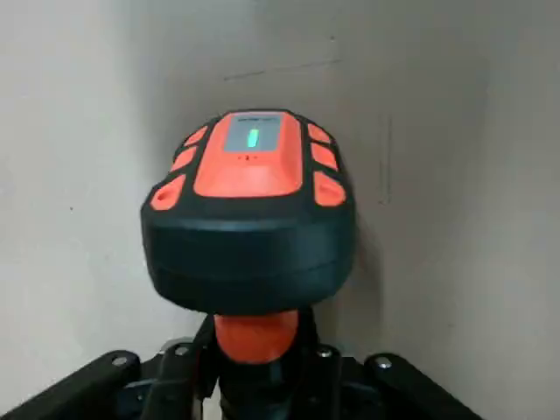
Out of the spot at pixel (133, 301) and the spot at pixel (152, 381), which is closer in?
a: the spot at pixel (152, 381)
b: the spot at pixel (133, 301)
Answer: a
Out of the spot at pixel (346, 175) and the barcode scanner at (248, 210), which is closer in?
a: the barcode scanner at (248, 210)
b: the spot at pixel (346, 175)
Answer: a
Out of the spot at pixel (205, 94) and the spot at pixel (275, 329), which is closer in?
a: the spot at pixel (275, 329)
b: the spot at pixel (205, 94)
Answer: a
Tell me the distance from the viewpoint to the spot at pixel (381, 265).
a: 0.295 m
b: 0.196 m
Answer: b
